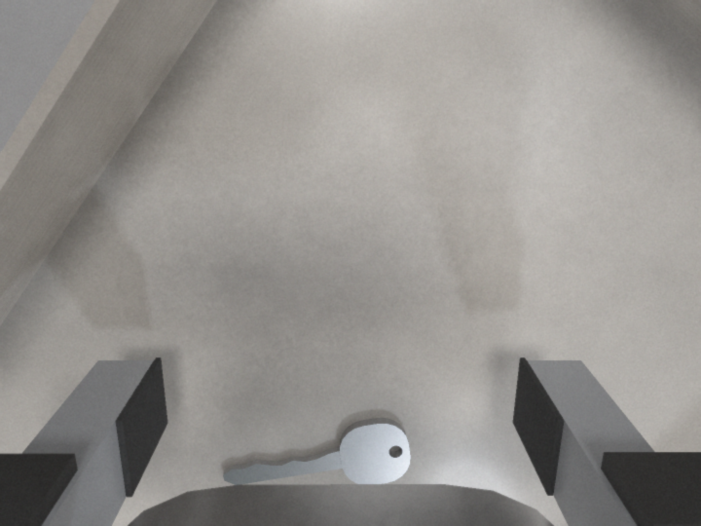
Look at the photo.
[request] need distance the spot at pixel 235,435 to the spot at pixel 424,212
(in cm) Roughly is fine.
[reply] 8 cm
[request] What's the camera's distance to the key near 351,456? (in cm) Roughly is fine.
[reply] 17 cm
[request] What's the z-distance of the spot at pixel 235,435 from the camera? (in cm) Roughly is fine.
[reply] 17 cm
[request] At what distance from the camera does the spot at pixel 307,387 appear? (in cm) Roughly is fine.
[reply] 16 cm
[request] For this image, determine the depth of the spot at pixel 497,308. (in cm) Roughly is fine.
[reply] 16 cm
